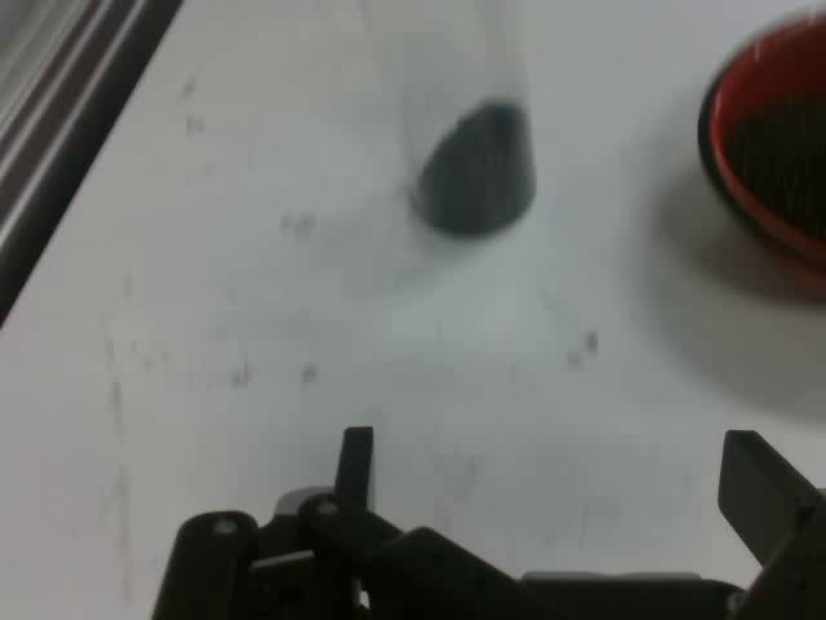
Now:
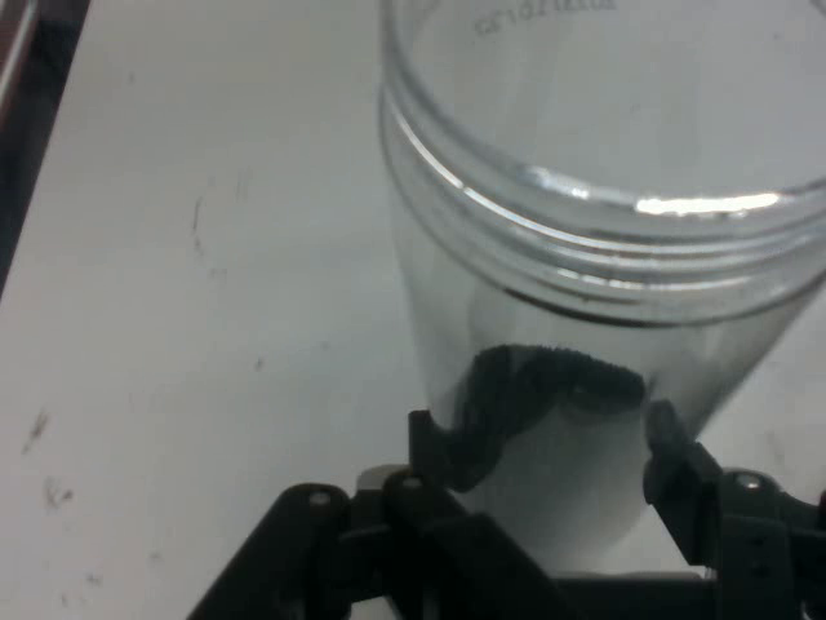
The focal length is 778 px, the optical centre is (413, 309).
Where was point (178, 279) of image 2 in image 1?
[295, 19]
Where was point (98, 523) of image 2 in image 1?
[214, 145]
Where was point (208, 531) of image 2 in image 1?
[282, 156]
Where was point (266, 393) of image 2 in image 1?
[337, 89]
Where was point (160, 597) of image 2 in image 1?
[245, 185]
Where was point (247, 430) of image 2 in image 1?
[319, 107]
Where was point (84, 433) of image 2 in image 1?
[215, 98]
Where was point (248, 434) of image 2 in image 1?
[319, 109]
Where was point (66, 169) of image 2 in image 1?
out of view
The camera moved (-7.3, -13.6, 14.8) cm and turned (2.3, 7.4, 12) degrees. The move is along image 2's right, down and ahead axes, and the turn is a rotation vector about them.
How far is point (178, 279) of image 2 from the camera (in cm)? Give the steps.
In image 1: (295, 19)
Lens distortion: small
Corrected for the turn = (295, 19) rotated by (-2.3, -7.4, -12) degrees = (136, 87)
Disparity in y = 87 − 279 = -192 px
Pixels from centre = 87 − 309 = -222 px
Depth = (focal length × move down − pixels from centre × move ahead) / disparity = (778 × (-13.6) − (-222) × 14.8) / (-192) = (-10580.8 − (-3285.6)) / (-192) = -7295.2 / (-192) = 38.0 cm
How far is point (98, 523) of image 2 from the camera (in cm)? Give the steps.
In image 1: (214, 145)
Lens distortion: small
Corrected for the turn = (214, 145) rotated by (-2.3, -7.4, -12) degrees = (77, 228)
Disparity in y = 228 − 523 = -295 px
Pixels from centre = 228 − 309 = -81 px
Depth = (focal length × move down − pixels from centre × move ahead) / disparity = (778 × (-13.6) − (-81) × 14.8) / (-295) = (-10580.8 − (-1198.8)) / (-295) = -9382 / (-295) = 31.8 cm
